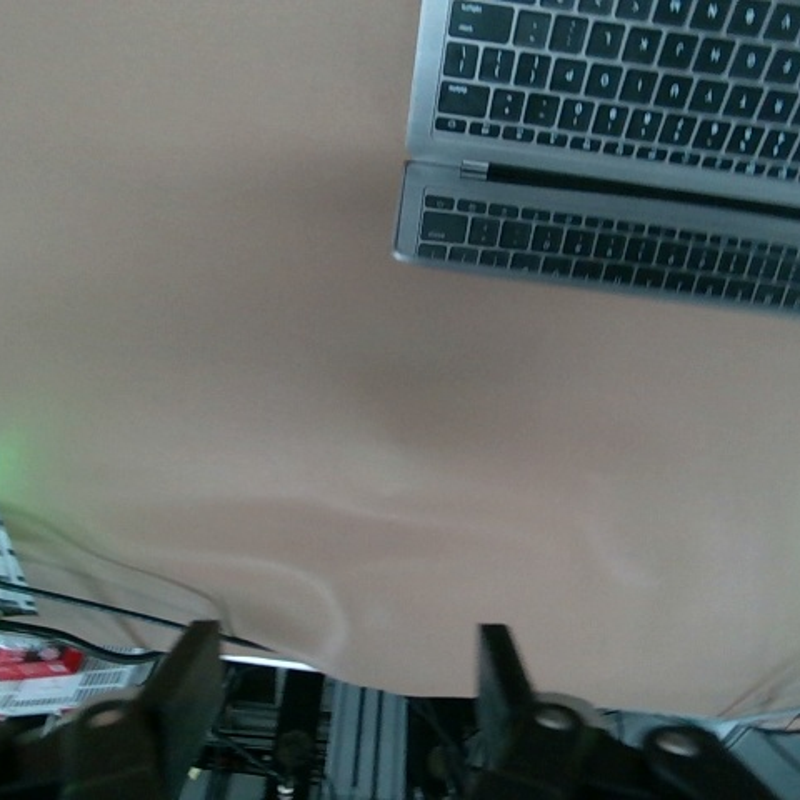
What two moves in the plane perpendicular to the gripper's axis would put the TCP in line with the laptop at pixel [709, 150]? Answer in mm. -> It's 187 mm to the right and 187 mm up in the gripper's frame.
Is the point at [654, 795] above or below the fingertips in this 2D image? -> The point at [654, 795] appears below the fingertips in the 2D image.
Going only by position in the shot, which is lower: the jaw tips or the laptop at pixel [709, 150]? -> The jaw tips are lower in the shot.
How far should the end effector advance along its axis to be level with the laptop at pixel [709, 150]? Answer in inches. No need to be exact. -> 8 in in the pointing direction.
